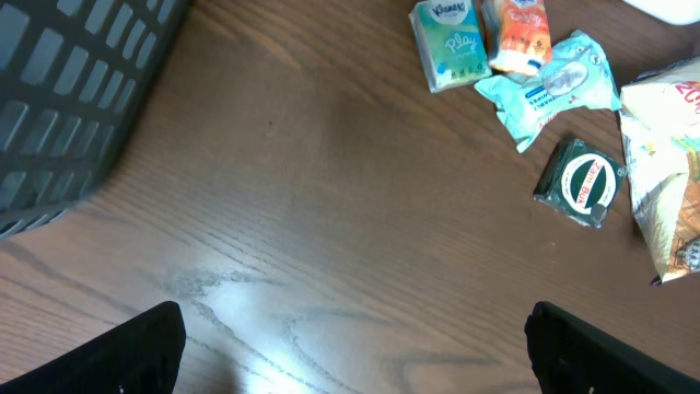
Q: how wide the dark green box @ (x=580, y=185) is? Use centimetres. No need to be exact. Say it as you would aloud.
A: seven centimetres
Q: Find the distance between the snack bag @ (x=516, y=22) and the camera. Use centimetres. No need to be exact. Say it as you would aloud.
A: twenty-nine centimetres
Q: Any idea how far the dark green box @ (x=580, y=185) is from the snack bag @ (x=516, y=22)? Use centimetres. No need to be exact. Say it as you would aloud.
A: sixteen centimetres
